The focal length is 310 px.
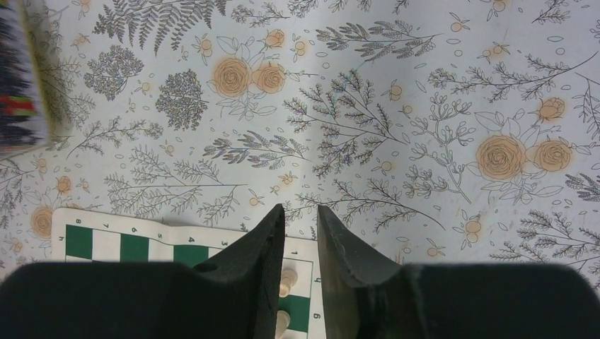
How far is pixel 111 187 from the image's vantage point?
1.117 ft

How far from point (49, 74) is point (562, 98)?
1.708 ft

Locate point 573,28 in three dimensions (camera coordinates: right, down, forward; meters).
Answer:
(0.222, -0.119, 0.249)

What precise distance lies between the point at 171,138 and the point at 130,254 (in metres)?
0.140

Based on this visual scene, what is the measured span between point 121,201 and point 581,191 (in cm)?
44.5

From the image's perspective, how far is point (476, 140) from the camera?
0.268 m

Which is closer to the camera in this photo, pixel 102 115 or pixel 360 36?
pixel 360 36

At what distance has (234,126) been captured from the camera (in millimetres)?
309

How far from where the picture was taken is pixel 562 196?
0.845 ft

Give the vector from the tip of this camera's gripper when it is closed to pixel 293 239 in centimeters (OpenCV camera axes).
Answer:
(-0.9, 4.8, 15.4)

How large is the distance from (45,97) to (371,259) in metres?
0.430

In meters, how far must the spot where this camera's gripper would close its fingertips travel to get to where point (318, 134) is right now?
0.155

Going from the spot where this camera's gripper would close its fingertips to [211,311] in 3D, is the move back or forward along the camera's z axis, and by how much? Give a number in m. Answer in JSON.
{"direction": "back", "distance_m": 0.104}

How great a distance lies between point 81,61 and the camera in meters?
0.339

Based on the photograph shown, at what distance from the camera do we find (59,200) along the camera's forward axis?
355 millimetres

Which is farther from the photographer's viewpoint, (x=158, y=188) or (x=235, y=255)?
(x=158, y=188)

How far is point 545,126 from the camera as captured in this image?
0.842 feet

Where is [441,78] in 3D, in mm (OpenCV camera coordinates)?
(123, -84, 270)

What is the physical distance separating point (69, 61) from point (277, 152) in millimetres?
264

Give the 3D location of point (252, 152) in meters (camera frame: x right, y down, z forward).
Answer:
(-0.050, -0.021, 0.307)

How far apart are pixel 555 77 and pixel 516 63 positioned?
3.3 centimetres

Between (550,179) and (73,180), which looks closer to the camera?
(550,179)

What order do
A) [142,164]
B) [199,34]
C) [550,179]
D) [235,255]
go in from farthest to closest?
[142,164] > [199,34] > [550,179] > [235,255]

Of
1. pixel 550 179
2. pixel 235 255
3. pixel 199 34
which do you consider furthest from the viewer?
pixel 199 34

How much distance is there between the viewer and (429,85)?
0.894ft

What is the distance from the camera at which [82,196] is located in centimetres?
34.9

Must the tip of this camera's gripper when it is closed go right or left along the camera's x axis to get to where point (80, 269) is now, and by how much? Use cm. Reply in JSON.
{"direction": "left", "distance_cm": 2.3}
